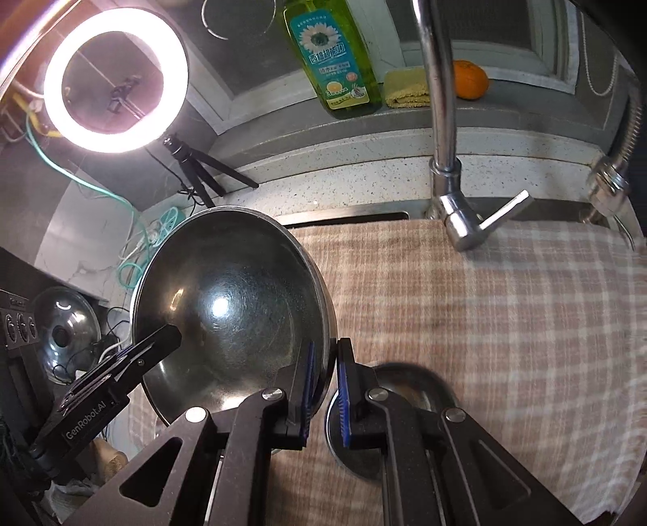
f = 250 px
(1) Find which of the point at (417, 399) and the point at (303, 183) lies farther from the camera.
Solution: I think the point at (303, 183).
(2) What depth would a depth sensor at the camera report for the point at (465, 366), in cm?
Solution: Somewhere near 20.6 centimeters.
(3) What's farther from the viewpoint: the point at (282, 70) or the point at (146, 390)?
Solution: It would be the point at (282, 70).
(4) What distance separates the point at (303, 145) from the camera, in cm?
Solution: Close to 38.3 centimeters.
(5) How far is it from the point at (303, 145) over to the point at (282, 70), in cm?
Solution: ~17.8 centimeters
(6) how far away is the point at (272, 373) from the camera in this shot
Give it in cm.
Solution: The camera is 14.3 centimeters from the point at (272, 373).
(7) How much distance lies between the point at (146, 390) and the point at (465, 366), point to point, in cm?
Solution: About 27.1 centimeters.
